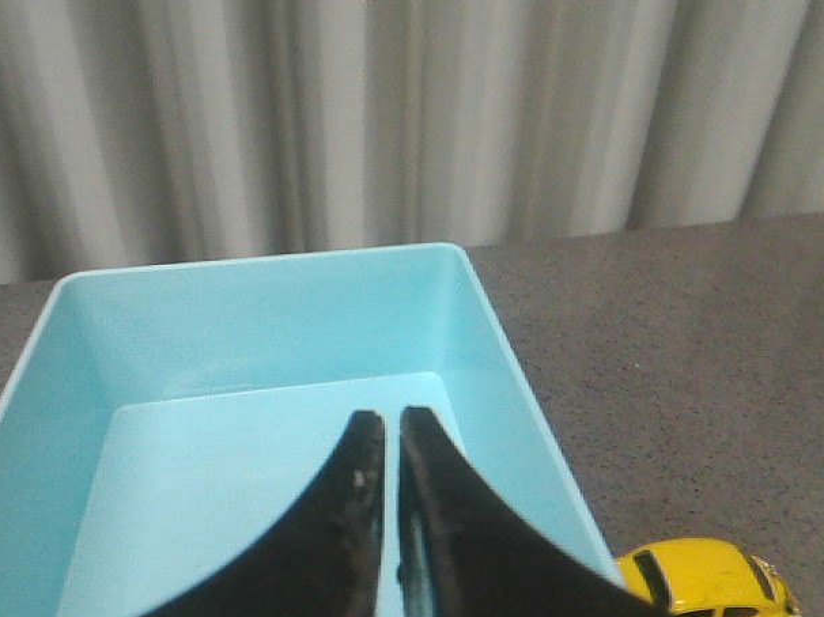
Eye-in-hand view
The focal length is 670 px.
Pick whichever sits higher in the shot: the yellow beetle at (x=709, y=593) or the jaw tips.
the jaw tips

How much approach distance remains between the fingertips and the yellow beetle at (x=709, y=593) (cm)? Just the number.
13.6

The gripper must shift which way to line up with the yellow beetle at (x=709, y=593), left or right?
right

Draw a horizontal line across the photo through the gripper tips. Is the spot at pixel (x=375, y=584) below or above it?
below

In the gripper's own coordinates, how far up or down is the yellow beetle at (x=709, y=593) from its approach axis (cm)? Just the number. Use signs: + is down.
+15.5

